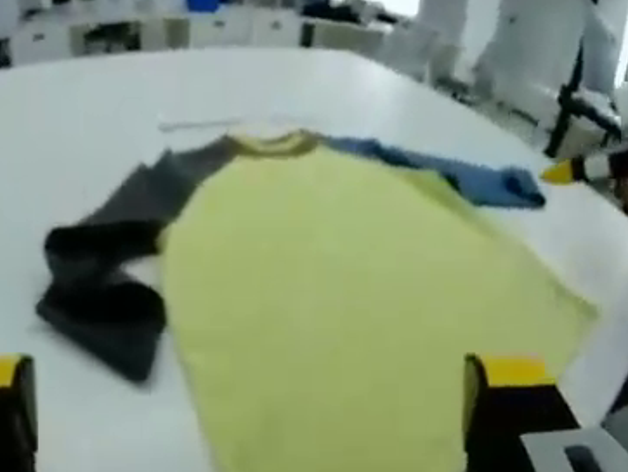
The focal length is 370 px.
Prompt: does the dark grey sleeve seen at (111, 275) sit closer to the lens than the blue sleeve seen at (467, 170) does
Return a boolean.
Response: True

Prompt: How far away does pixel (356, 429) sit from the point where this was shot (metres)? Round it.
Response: 0.20

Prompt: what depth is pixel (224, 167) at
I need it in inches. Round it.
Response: 16

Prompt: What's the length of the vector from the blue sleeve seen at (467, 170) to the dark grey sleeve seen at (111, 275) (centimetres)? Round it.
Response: 49

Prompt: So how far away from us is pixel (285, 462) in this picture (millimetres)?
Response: 174

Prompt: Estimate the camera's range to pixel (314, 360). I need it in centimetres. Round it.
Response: 23

